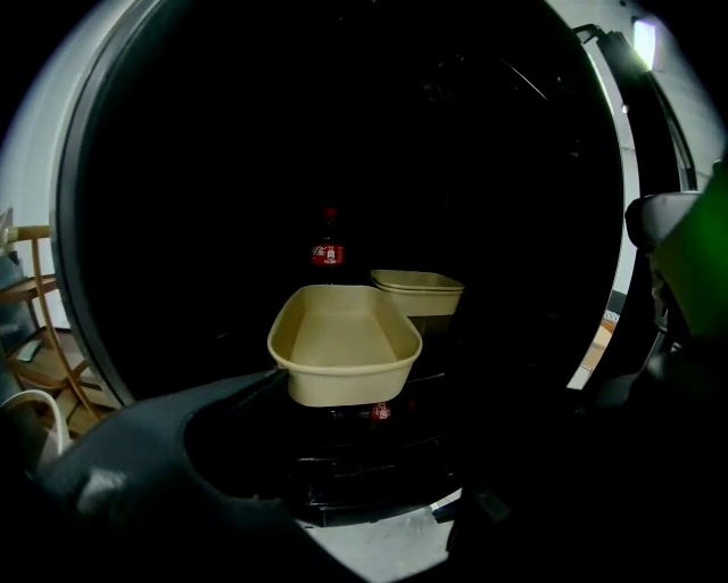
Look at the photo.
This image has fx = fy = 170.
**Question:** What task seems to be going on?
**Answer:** A gripper seems to be picking up or placing an open tan container.

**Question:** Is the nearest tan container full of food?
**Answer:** No, it's empty.

**Question:** Is the cola bottle near (329, 253) nearer to the camera than the spot at pixel (424, 277), or the other way round?
**Answer:** cola bottle near (329, 253)

**Question:** how far away is the spot at pixel (415, 281) from the camera in this shot
[mm] Leave out the unit.
**Answer:** 370

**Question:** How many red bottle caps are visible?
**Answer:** One.

